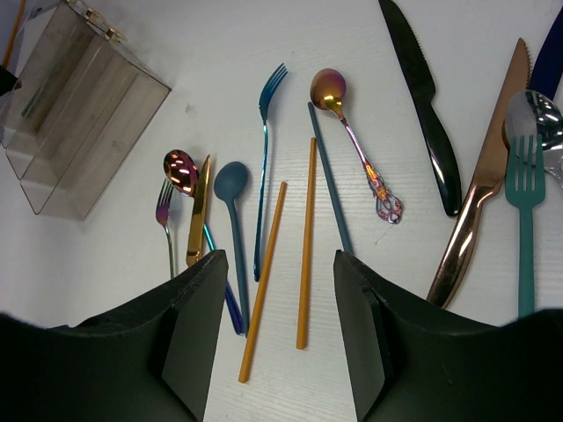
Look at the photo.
Query: How far do I shift left or right to line up with the teal fork near (524, 188) (cm)? Tell me briefly.
Result: Close to 16.7 centimetres to the right.
Query: Compute the distance along the gripper's forward axis from the finger tips to the blue fork near (280, 72). [cm] Tell me briefly.
Result: Still 24.9 centimetres.
Query: How much left-right adjustment before the fingers are lined up with the black knife near (415, 69) (cm)? Tell me briefly.
Result: 11.2 centimetres to the right or so.
Query: How deep is the gold knife near (487, 180) relative to the fingertips, in the gripper's pointing direction (cm)? Tell me briefly.
Result: Roughly 9.5 centimetres.
Query: Where is the gold knife near (487, 180) left-right relative to the gripper fingers, and how far (cm)? Tell me briefly.
Result: Best guess: 14.8 centimetres to the right.
